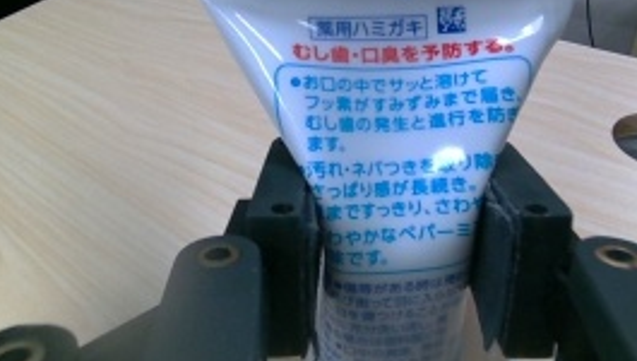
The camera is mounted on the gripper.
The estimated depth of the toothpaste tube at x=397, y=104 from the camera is 3.2 inches.
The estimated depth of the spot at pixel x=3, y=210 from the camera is 12.3 inches.
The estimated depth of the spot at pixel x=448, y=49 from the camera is 3.1 inches.
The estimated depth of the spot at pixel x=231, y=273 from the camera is 2.7 inches.
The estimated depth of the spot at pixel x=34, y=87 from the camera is 16.0 inches.
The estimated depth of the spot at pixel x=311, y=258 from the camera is 3.1 inches.
